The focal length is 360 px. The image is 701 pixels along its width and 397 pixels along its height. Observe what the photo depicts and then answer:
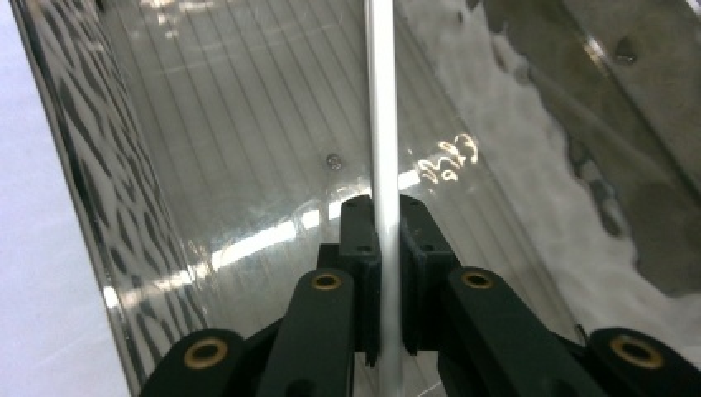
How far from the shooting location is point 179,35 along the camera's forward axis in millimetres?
177

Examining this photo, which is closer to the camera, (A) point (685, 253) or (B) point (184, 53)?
(A) point (685, 253)

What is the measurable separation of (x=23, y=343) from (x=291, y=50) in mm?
166

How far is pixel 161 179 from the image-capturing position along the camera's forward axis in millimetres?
154

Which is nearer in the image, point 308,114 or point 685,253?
point 685,253

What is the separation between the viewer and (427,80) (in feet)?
0.626

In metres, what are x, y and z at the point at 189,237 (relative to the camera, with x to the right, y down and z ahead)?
(-0.067, 0.016, 0.149)

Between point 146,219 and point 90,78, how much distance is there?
0.165 ft

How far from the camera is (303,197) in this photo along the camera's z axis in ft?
0.531

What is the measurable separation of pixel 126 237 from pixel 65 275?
7.6cm

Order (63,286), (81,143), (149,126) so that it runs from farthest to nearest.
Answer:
(149,126)
(63,286)
(81,143)

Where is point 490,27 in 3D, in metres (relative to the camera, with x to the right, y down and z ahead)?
(0.058, -0.072, 0.149)

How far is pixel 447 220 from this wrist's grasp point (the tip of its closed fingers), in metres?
0.066

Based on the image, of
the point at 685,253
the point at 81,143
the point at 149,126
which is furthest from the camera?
the point at 149,126

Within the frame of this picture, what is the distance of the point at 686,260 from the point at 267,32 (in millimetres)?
200

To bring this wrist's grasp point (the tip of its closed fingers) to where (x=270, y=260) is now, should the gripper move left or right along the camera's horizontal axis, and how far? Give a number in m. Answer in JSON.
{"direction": "left", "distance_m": 0.043}

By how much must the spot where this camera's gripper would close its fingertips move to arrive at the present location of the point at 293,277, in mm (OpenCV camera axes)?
(-33, 25, 38)

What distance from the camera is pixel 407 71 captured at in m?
0.190

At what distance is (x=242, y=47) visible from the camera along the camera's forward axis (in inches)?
7.09

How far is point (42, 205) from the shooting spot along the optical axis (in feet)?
0.480

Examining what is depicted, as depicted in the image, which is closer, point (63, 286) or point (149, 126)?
point (63, 286)

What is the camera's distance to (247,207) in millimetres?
157

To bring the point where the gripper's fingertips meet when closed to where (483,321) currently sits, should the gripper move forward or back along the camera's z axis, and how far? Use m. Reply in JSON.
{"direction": "back", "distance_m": 0.059}

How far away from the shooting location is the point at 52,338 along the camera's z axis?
0.133 meters

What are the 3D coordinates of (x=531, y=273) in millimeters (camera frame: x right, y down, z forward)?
(86, 35, 168)

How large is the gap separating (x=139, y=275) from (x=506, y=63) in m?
0.151

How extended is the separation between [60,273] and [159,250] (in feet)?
0.190
